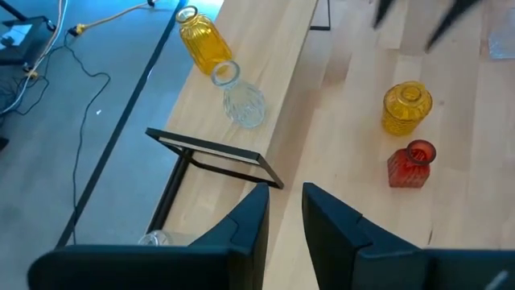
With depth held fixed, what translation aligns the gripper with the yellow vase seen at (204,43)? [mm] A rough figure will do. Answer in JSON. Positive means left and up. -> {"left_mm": 100, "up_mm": 71}
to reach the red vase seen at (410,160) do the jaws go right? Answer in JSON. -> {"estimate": true}
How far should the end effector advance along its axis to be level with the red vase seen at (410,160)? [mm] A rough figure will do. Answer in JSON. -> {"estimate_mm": 246}
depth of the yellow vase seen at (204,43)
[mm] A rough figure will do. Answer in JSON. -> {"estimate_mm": 417}
